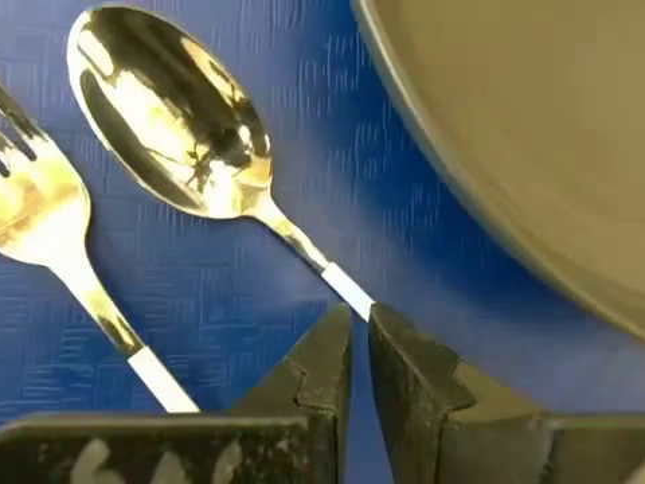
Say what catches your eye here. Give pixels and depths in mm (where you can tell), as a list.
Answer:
- plate (587, 148)
- fork (8, 188): 96 mm
- spoon (176, 114): 99 mm

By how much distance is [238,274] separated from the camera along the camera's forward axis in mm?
107

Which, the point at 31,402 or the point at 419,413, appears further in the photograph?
the point at 31,402

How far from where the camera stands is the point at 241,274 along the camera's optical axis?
107 mm

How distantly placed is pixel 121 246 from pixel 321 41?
71mm

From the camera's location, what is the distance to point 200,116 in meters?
0.10

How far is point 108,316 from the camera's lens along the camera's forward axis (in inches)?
3.88

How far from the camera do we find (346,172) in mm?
112

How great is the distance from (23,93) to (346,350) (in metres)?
0.09

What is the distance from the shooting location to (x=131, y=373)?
0.10m

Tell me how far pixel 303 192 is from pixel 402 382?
0.177 feet

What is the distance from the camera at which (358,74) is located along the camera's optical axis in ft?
0.37

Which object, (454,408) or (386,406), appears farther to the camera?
(386,406)

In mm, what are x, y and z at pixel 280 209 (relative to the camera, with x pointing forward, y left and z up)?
(107, 10, 8)

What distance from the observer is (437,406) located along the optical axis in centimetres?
6.0

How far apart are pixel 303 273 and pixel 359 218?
20 millimetres

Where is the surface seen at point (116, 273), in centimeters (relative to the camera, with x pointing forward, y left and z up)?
(10.0, 4.8, -0.7)
